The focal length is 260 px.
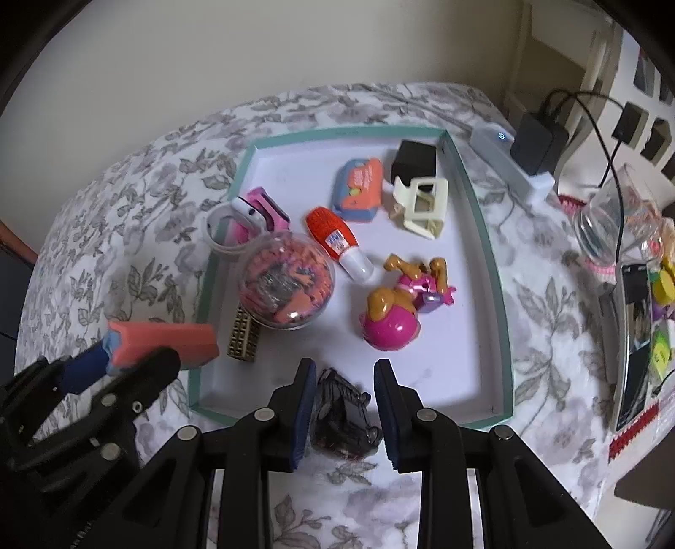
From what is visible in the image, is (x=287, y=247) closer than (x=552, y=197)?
Yes

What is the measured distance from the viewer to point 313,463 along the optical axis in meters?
0.160

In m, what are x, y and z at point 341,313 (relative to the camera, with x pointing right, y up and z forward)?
(0.000, -0.012, 0.197)

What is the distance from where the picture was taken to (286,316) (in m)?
0.163

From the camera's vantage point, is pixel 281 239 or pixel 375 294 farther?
pixel 281 239

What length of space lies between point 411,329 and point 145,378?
146mm

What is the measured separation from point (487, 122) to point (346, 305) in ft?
1.160

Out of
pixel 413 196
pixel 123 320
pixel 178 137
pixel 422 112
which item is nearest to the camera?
pixel 413 196

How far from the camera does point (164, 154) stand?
1.134 feet

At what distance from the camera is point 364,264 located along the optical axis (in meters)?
0.194

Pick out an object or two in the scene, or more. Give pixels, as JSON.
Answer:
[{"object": "car", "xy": [342, 416]}]

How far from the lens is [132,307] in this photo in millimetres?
230

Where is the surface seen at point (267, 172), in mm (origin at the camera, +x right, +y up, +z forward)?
(-86, 144, 267)

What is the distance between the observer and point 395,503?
141mm

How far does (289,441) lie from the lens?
0.071m

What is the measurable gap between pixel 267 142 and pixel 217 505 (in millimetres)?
367

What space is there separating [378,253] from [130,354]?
7.43 inches

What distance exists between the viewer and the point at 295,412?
0.082m
